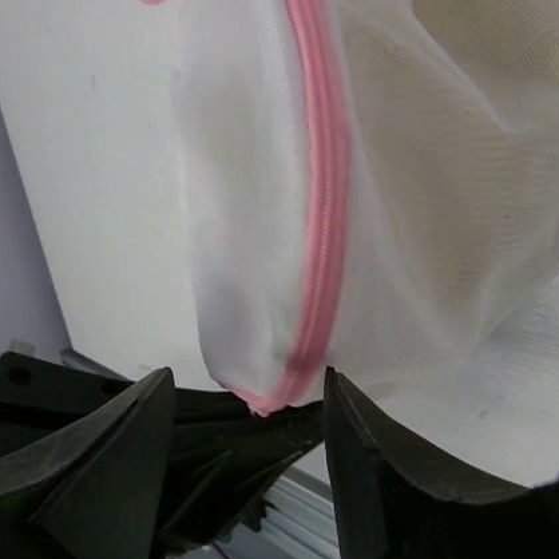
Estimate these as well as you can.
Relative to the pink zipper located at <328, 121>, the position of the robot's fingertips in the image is lower.
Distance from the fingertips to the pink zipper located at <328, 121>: 3 inches.
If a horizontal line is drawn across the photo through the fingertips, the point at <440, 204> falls above it.
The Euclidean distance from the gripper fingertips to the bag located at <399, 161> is 3 inches.
